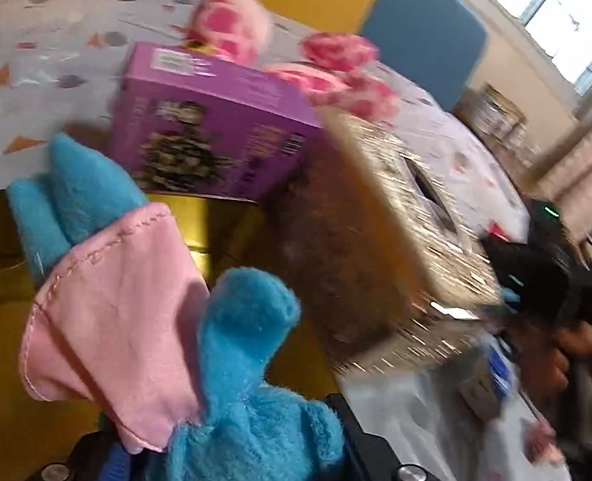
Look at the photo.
**Question:** Check: point <446, 81> nearer than 0.5m to camera? Return a boolean.
**Answer:** false

**Question:** Estimate the true distance between point <337, 21> and point <468, 46>. No need to be exact.
**Answer:** approximately 0.40m

**Question:** How far off is point <337, 21> from whoever took this picture? No need to be exact.
**Answer:** approximately 0.82m

**Question:** Range to point <25, 402>? No need to be exact.
**Answer:** approximately 0.13m

**Question:** Estimate the distance between the camera and point <468, 46>. No need to be exact.
**Answer:** approximately 0.91m

**Question:** Estimate how far from the lens point <359, 221> is. No need to be exact.
**Answer:** approximately 0.21m

